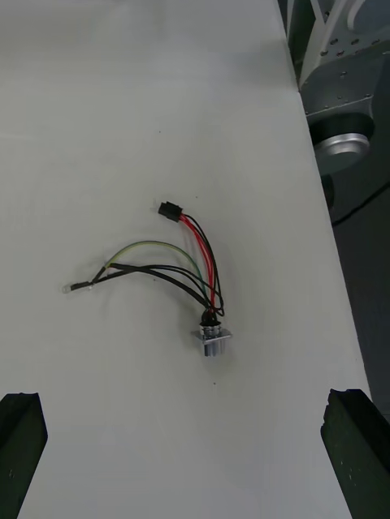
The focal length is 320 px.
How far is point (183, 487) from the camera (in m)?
0.278
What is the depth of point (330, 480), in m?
0.303
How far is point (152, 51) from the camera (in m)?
0.421
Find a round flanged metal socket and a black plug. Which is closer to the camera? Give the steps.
Round flanged metal socket: at (213, 336), depth ≈ 30.0 cm
Black plug: at (170, 209), depth ≈ 34.8 cm
Comparison: 30.0 < 34.8
Answer: round flanged metal socket
